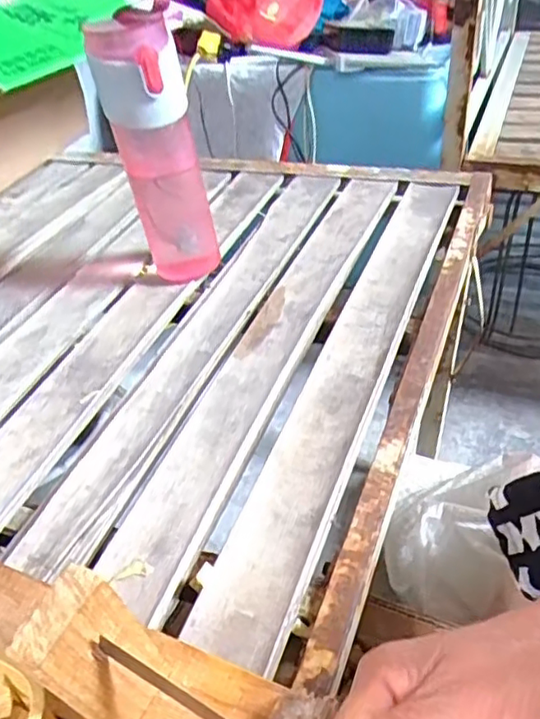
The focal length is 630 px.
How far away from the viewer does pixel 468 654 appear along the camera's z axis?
8.34 inches

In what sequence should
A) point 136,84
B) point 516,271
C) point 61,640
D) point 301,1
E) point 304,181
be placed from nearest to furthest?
point 61,640 < point 136,84 < point 304,181 < point 301,1 < point 516,271

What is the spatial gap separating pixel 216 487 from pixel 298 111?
934 mm

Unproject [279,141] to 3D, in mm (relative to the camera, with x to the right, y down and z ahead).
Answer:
(19, -401, 1243)

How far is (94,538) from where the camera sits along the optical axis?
1.366ft

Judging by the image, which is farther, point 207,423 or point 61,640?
point 207,423

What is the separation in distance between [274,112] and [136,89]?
2.379 ft

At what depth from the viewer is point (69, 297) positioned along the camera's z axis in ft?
2.140

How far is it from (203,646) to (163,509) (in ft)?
0.343

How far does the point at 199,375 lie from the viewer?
0.537 m

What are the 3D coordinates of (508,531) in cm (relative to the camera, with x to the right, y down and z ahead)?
(16.4, 11.8, 41.7)

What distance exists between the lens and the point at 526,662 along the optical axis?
20.9cm

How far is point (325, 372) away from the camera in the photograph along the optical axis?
518mm

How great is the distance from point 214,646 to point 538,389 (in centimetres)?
89.3

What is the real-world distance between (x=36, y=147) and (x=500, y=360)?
82.2 cm

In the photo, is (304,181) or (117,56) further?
(304,181)

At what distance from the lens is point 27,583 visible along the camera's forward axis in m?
0.365

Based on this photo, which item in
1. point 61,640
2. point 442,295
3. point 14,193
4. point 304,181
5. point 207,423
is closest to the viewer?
point 61,640

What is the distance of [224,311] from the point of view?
602 millimetres

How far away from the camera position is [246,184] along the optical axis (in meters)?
0.814

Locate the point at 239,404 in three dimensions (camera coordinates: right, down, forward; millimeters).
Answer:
(-23, 36, 493)

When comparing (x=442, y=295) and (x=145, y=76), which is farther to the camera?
(x=442, y=295)

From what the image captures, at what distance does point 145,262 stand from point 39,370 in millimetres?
175
